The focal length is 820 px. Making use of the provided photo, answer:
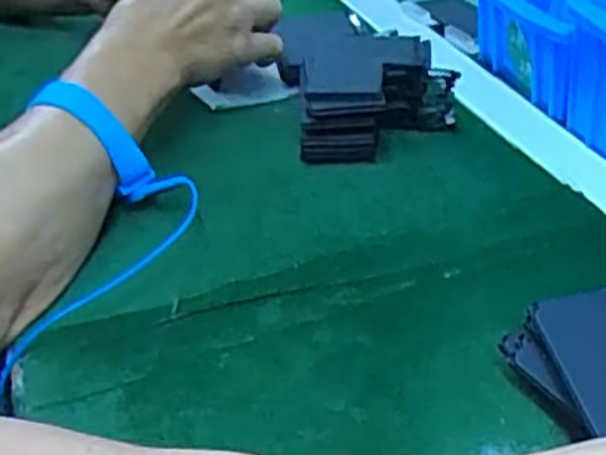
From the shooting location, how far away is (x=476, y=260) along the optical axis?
406 millimetres

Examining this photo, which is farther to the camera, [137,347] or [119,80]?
[119,80]

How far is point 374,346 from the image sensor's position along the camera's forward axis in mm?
363

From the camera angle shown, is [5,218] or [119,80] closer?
[5,218]

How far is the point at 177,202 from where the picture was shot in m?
0.477

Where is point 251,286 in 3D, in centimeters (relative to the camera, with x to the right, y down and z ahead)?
(-2.4, 2.9, 40.5)

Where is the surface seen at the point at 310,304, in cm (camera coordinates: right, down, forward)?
(0.4, 3.7, 39.1)

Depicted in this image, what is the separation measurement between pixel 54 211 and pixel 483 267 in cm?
20.5

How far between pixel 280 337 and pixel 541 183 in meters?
0.191

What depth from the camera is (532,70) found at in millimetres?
553

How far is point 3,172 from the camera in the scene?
1.323 feet

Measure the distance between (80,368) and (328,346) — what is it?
10.7 centimetres

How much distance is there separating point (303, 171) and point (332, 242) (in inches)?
3.43

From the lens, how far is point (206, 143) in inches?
21.70

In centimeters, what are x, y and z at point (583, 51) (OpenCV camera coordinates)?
(16.8, -10.6, 48.8)

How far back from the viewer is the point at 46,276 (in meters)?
0.403

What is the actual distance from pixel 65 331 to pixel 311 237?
0.129 meters

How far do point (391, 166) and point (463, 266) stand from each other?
10.9 cm

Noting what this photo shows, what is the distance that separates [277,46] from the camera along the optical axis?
0.571 m

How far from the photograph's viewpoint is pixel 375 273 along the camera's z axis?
1.331 ft
